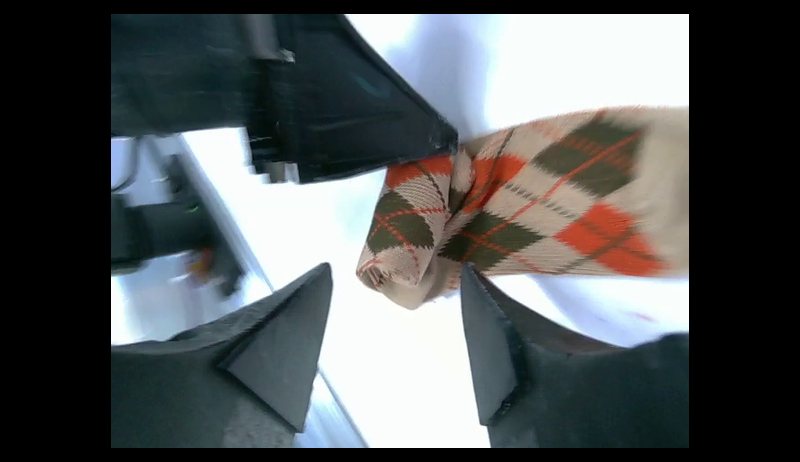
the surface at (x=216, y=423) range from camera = 2.6 inches
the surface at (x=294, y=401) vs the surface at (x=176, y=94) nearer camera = the surface at (x=294, y=401)
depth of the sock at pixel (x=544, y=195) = 7.0 inches
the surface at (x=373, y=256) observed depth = 7.1 inches
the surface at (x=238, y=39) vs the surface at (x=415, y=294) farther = the surface at (x=415, y=294)
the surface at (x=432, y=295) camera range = 8.7 inches
